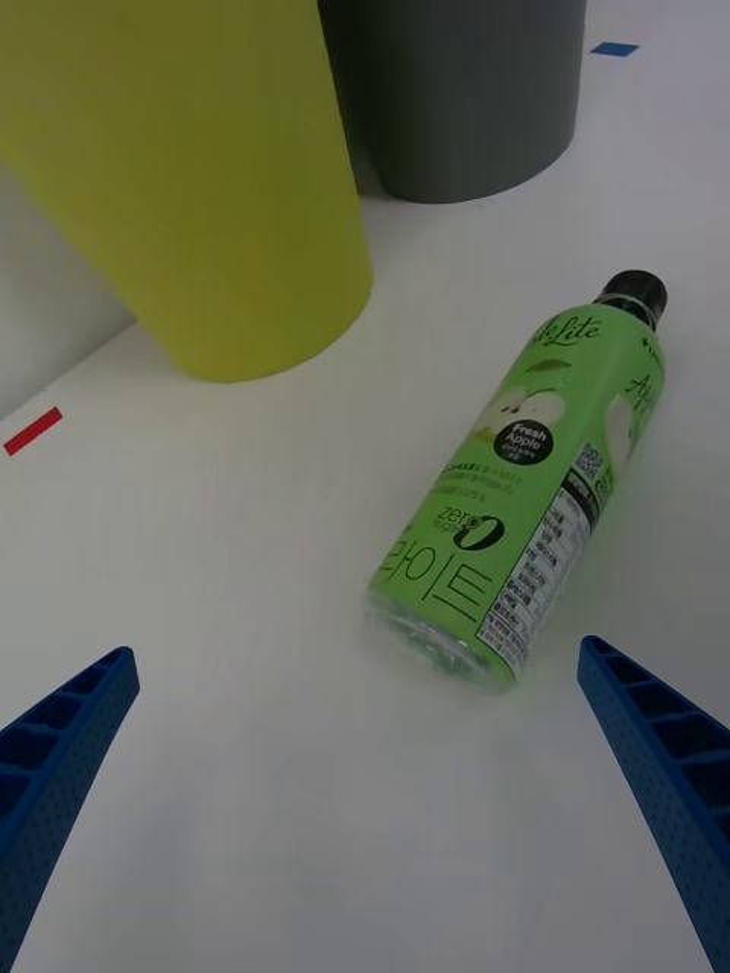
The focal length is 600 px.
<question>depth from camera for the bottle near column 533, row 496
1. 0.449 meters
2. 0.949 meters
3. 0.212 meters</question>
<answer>3</answer>
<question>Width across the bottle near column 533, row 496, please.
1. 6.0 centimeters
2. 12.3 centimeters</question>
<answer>1</answer>
